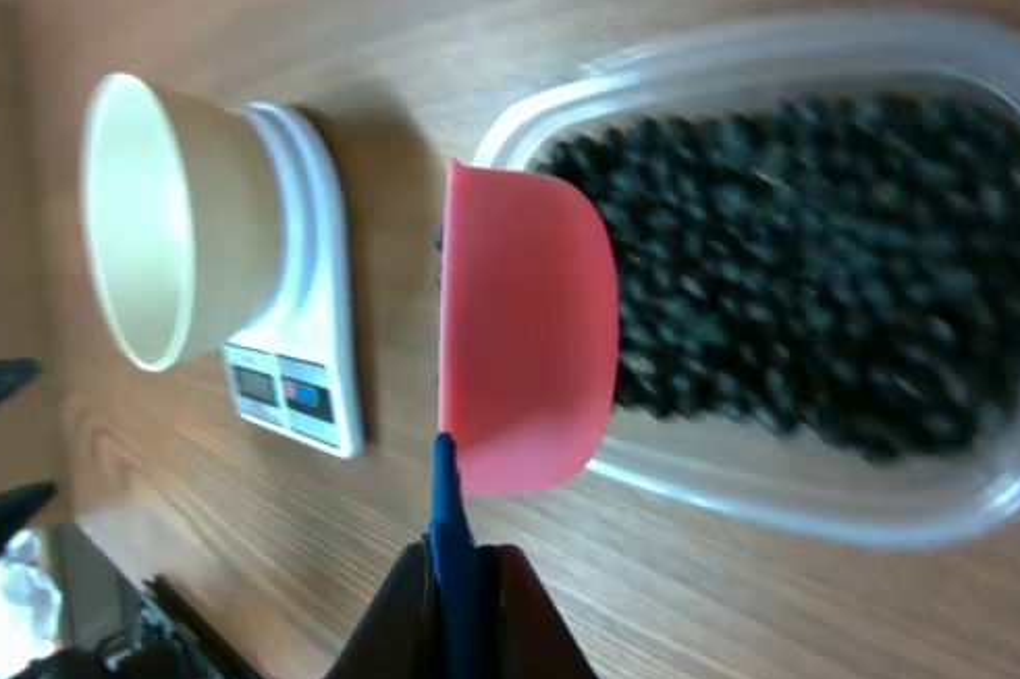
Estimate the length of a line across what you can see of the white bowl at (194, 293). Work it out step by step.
Physical size: about 13.9 cm
Edge pixels: (168, 90), (197, 354)
Apparent size = sqrt((197 - 168)^2 + (354 - 90)^2) = 266 px
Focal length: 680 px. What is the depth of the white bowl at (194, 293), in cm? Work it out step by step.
Distance = focal length * physical size / apparent size = 680 * 13.9 / 266 = 35.5 cm
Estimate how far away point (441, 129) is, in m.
0.337
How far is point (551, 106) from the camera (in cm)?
20.4
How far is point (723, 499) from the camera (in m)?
0.225
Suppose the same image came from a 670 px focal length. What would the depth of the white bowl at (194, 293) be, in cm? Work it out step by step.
Distance = focal length * physical size / apparent size = 670 * 13.9 / 266 = 35.0 cm
